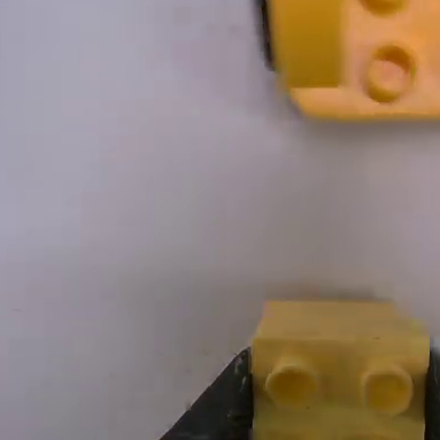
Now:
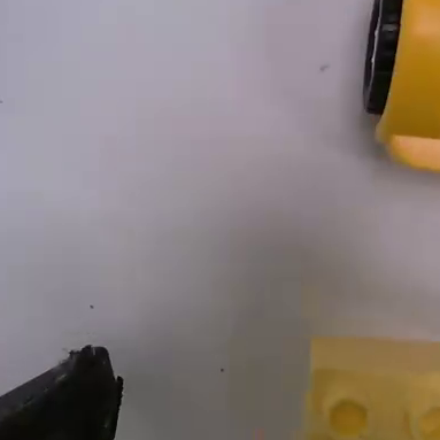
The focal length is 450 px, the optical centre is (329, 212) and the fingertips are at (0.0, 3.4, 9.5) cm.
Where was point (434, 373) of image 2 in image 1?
[383, 334]
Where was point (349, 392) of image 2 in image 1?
[293, 361]
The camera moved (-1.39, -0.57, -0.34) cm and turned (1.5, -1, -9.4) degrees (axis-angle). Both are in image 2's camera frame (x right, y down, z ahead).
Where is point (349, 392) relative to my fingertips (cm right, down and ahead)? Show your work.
Same point in image 1: (293, 361)
Lens distortion: small
Corrected for the turn = (293, 361) rotated by (-1.5, 1, 9.4) degrees = (276, 367)
Disparity in x = 276 - 349 = -73 px
Pixels from centre = 276 - 329 = -53 px
Depth = (focal length · move right - pixels from centre · move ahead) / disparity = (450 · (-1.39) - (-53) · (-0.34)) / (-73) = (-625.5 - 18.02) / (-73) = -643.52 / (-73) = 8.8 cm
Right of the camera = (x - centre x) · depth / focal length = (349 - 329) · 8.8 / 450 = 0.4 cm
Down from the camera = (y - centre y) · depth / focal length = (392 - 212) · 8.8 / 450 = 3.5 cm
Offset = (right, down, depth) - fingertips = (0.4, 3.5, 8.8) - (0.0, 3.4, 9.5) = (0.4, 0.1, -0.7) cm
Would the fingertips close on that exact spot? yes
